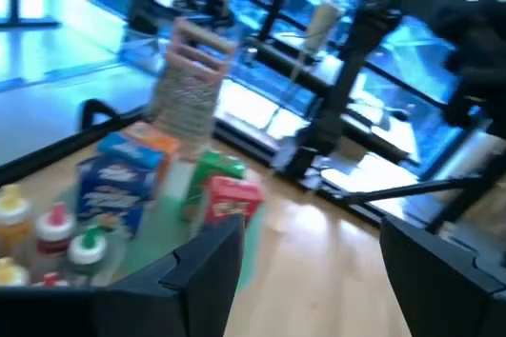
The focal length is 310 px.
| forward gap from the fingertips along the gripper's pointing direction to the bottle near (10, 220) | 16 centimetres |
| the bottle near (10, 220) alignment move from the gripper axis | Left by 27 centimetres; down by 9 centimetres |
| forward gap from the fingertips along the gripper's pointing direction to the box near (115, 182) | 22 centimetres |
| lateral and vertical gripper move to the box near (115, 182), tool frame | Left by 20 centimetres; down by 7 centimetres |
